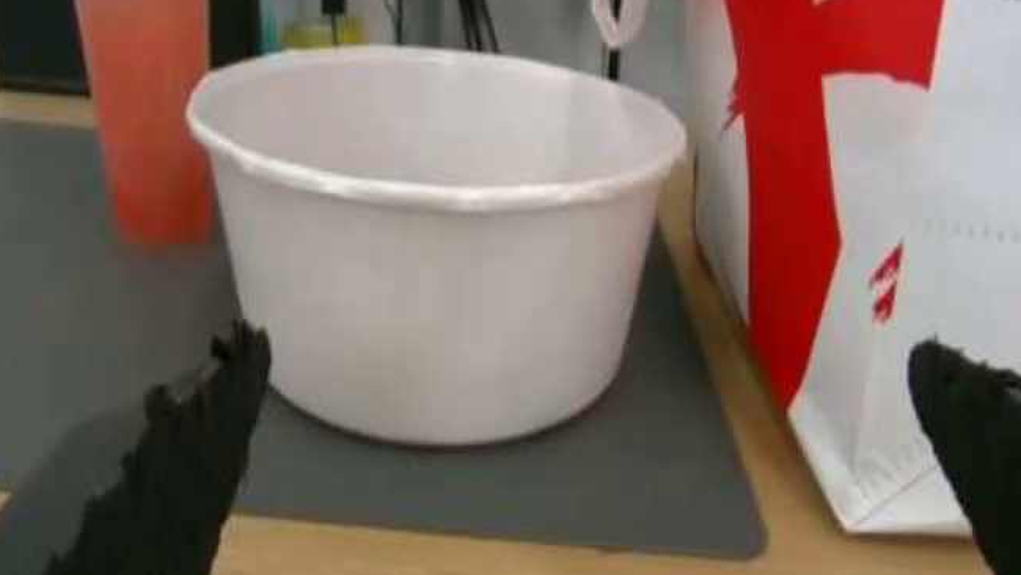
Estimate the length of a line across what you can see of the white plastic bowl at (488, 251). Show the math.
Physical size ≈ 17.6 cm
Endpoints: (225, 231), (642, 263)
Size in the image = √((642 − 225)² + (263 − 231)²) = 418 px
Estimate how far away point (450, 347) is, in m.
0.29
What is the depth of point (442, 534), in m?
0.29
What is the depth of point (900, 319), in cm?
26.0
